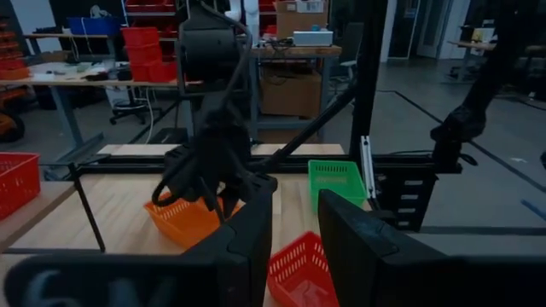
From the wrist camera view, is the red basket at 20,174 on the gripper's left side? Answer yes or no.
Yes

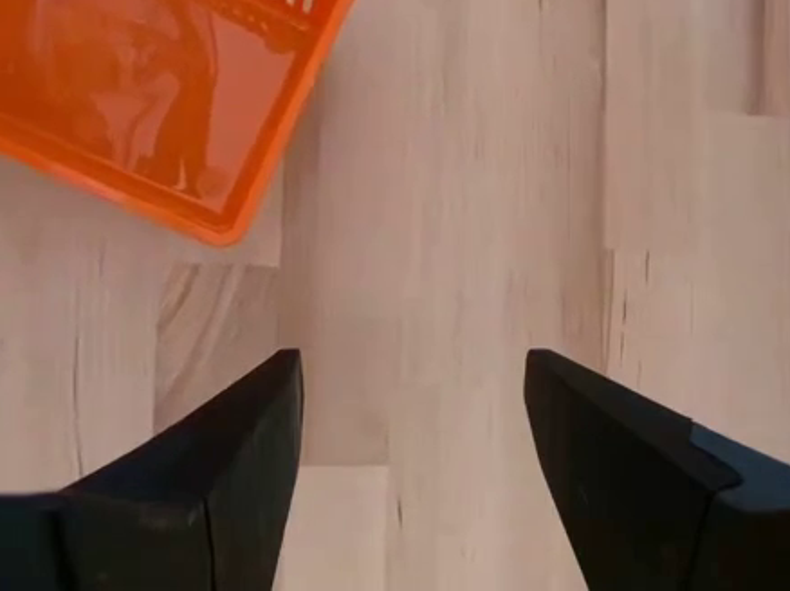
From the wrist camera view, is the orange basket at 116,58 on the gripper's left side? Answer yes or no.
Yes

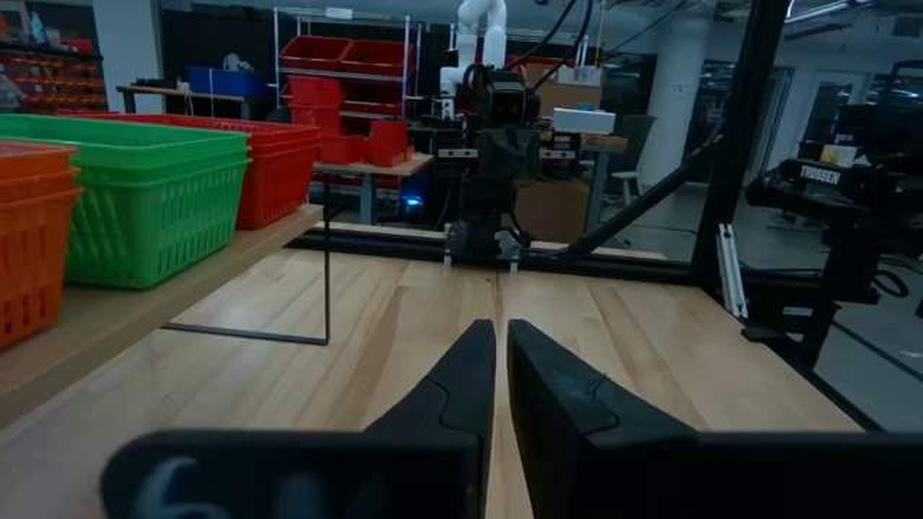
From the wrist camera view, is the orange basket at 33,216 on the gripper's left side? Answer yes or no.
Yes

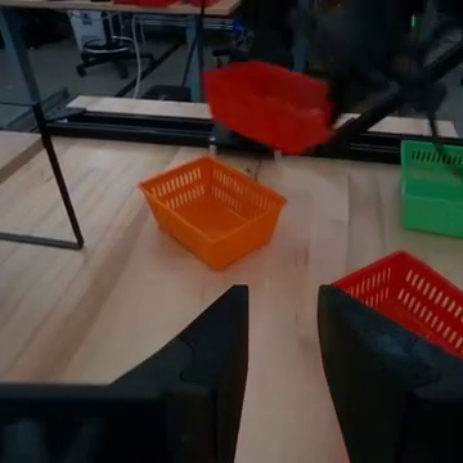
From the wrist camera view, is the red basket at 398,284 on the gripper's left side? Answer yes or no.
No

